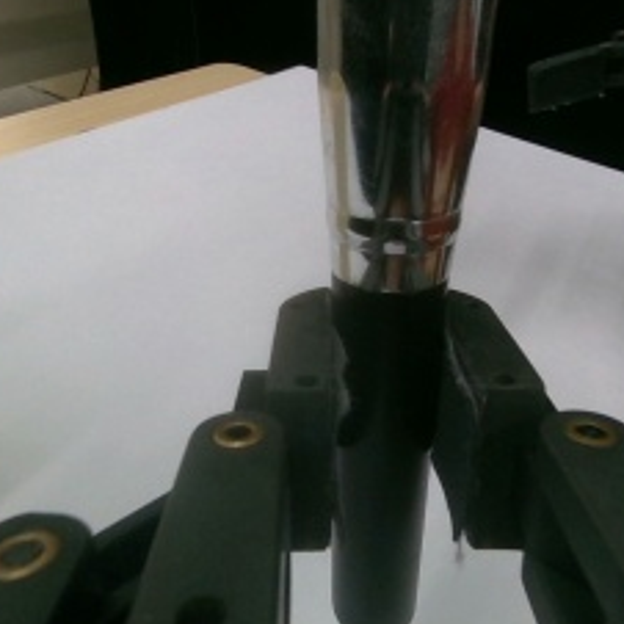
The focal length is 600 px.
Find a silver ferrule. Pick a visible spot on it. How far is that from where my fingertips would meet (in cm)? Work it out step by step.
Where the fingertips would meet: pixel (375, 340), depth ≈ 11.4 cm
Silver ferrule: pixel (407, 17), depth ≈ 6.0 cm
Ahead = object depth − fingertip depth = 6.0 − 11.4 = -5.4 cm
Right of the fingertips ≈ -0.1 cm
Down from the fingertips ≈ -3.6 cm
Straight-line distance = √(ahead² + right² + down²) = √((-5.4)² + (-0.1)² + (-3.6)²) = 6.5 cm
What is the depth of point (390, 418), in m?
0.086
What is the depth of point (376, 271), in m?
0.073
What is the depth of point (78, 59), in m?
1.721
